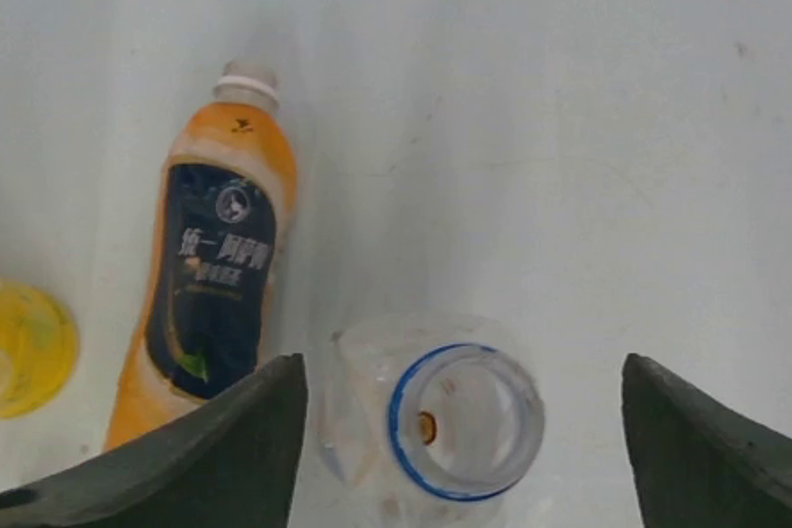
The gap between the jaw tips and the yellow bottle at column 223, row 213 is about 20.7 centimetres.
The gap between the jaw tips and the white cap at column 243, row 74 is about 25.4 centimetres.
